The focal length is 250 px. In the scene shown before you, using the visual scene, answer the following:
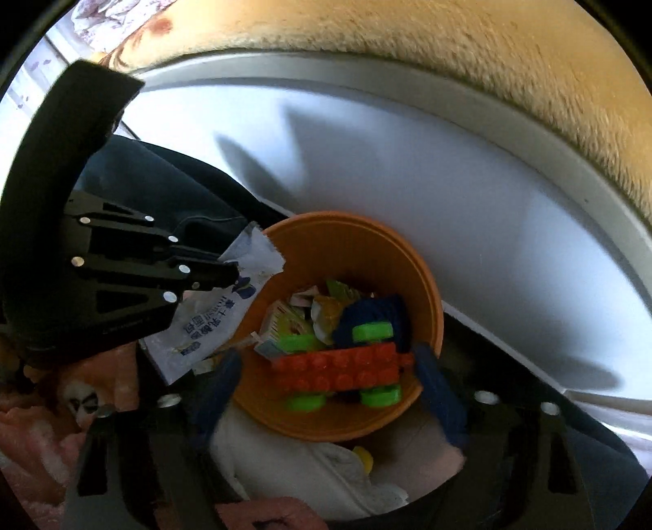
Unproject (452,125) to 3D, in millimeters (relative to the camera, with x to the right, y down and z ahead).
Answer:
(65, -83, 100)

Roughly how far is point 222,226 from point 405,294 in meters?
0.25

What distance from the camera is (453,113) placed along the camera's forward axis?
0.08 m

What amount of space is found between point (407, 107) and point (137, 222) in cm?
17.6

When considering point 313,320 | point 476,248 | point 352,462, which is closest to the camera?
point 476,248

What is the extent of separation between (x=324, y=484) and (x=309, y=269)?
28.2 cm

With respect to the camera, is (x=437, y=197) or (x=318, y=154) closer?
(x=437, y=197)

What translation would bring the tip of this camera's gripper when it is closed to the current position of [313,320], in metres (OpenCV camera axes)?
(-0.022, 0.017, 0.227)

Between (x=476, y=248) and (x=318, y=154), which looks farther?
(x=318, y=154)

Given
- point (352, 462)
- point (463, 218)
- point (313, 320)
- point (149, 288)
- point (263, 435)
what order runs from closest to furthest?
point (149, 288) → point (463, 218) → point (263, 435) → point (352, 462) → point (313, 320)

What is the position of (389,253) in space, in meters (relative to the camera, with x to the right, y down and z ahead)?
(0.067, -0.032, 0.267)

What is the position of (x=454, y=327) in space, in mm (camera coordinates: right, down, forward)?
(226, 79, 402)

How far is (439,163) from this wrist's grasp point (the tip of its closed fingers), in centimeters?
13.5

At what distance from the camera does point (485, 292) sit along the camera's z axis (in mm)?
248

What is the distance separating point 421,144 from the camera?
132 millimetres

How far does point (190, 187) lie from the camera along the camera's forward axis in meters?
0.26

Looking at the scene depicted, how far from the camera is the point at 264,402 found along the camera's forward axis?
0.828ft

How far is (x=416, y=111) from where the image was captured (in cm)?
10.8

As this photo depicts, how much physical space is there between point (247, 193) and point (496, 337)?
490mm

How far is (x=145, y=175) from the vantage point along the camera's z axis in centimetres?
20.7

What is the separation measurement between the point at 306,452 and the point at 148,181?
34.1 cm

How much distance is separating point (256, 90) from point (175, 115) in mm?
271

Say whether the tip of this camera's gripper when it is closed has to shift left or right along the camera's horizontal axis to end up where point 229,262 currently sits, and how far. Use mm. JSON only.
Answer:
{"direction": "left", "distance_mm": 65}

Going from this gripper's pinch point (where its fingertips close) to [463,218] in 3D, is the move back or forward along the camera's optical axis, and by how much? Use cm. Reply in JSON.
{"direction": "forward", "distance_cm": 4.3}

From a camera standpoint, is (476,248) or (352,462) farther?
(352,462)

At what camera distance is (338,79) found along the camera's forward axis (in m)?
0.09

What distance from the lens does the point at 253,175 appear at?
378mm
